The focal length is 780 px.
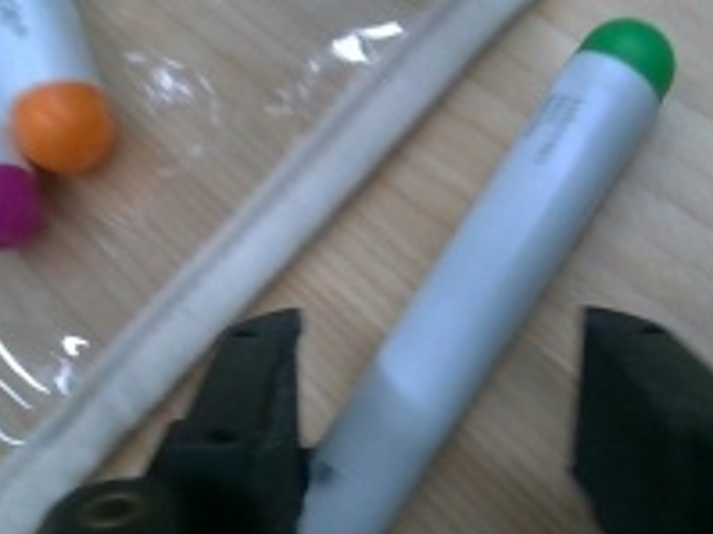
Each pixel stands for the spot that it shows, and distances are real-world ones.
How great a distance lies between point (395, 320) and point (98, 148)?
0.181 ft

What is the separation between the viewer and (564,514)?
109 mm

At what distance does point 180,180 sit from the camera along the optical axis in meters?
0.132

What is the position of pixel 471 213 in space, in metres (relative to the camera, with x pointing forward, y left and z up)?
(0.112, -0.016, 0.008)

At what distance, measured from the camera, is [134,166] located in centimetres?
13.4

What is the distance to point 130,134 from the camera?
13.6 centimetres

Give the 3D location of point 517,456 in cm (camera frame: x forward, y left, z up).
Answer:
(11.3, -2.4, -2.8)

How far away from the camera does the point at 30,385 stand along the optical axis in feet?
0.414

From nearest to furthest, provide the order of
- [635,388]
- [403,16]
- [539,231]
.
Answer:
[635,388], [539,231], [403,16]

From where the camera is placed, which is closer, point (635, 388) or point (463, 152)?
point (635, 388)

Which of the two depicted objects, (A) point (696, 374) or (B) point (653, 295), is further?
(B) point (653, 295)

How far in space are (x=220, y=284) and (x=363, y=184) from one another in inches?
1.10

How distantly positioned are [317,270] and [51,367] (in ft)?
0.150

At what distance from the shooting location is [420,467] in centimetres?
10.4

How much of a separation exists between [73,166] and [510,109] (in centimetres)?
7.1

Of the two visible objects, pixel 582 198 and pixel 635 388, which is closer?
pixel 635 388

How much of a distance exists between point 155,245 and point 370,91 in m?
0.043

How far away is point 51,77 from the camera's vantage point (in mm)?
123

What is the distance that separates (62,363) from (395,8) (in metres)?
0.080

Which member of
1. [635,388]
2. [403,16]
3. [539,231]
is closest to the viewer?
[635,388]

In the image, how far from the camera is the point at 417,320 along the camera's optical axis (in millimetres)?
108

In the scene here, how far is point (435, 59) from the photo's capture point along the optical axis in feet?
0.411

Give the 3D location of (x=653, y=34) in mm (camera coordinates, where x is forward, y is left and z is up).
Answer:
(113, -43, 33)
